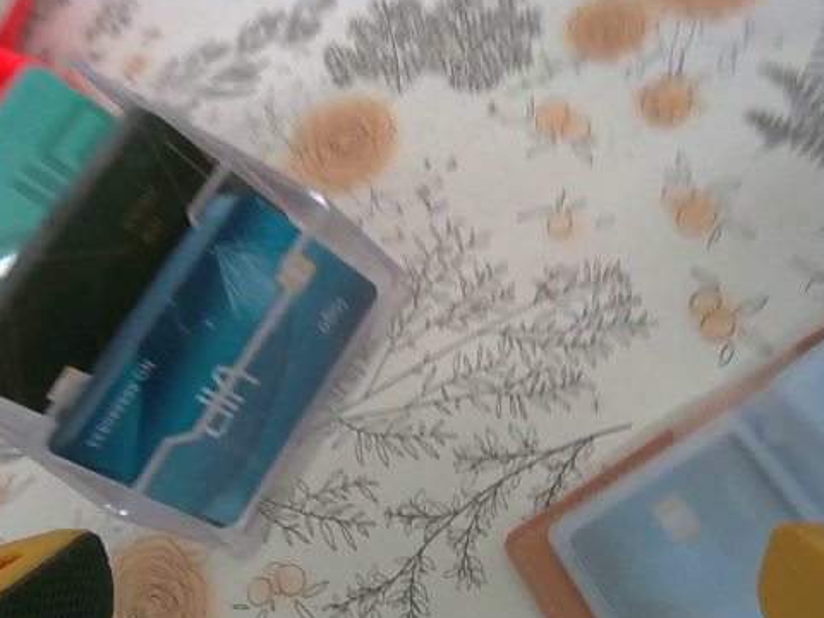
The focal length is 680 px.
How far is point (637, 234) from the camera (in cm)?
21.8
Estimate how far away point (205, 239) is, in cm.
19.2
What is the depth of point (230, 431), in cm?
19.8
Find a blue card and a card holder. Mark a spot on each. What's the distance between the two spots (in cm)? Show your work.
Blue card: at (187, 411), depth ≈ 19.2 cm
Card holder: at (740, 428), depth ≈ 18.4 cm
Difference across the image ≈ 15.4 cm
Depth difference = 19.2 - 18.4 = 0.8 cm
Total distance = √(difference across the image² + depth difference²) = √(15.4² + 0.8²) = 15.4 cm
